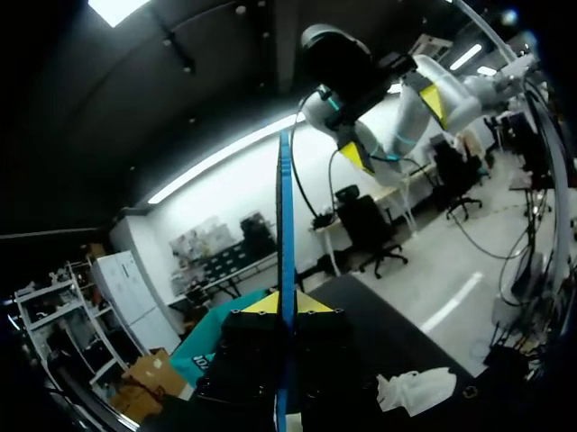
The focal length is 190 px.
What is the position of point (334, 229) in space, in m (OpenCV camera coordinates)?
(0.720, 0.139, 3.077)

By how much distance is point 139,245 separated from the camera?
2652 millimetres

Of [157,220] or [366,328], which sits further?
[157,220]

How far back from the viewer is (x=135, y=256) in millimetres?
2536

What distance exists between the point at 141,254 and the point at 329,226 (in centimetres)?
324.7

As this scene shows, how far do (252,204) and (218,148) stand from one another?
1.092 meters

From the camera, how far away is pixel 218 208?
10.274 ft

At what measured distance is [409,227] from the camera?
274.6 cm

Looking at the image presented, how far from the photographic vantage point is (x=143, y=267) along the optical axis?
2.545 m

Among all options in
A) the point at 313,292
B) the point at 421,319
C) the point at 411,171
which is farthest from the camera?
the point at 411,171

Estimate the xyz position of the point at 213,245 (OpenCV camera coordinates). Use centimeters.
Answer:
(-122.1, 37.7, 284.0)

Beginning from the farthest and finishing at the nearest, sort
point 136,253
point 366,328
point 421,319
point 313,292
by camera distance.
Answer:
1. point 136,253
2. point 421,319
3. point 313,292
4. point 366,328

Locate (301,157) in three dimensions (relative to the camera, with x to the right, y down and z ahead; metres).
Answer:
(0.193, -1.099, 3.107)

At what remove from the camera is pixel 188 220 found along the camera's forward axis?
10.346ft

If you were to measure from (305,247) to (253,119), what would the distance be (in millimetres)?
2295

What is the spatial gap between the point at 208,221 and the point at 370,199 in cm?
260.4

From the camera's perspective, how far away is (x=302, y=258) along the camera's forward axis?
10.246 feet

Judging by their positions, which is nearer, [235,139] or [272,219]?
[235,139]

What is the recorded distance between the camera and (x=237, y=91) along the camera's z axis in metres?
2.500

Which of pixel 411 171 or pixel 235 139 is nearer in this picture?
pixel 235 139

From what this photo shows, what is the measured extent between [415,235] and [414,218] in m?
0.765

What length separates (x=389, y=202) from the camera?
119.07 inches

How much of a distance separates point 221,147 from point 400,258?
2942mm
